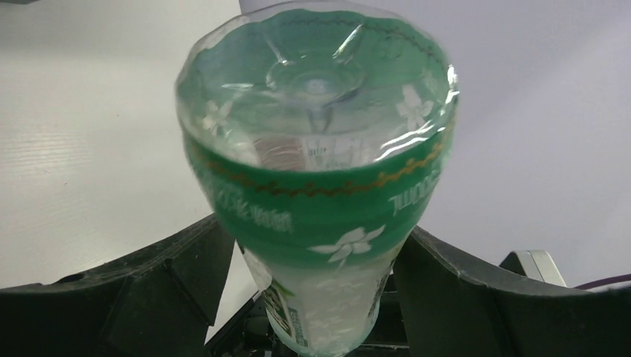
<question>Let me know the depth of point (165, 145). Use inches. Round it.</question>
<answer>20</answer>
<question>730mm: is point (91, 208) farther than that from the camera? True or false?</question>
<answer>false</answer>
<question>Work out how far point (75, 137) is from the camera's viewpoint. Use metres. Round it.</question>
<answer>0.38</answer>
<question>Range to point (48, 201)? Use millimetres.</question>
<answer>345</answer>
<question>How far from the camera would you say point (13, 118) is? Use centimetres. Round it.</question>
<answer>33</answer>
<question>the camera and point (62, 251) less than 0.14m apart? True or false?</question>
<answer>false</answer>
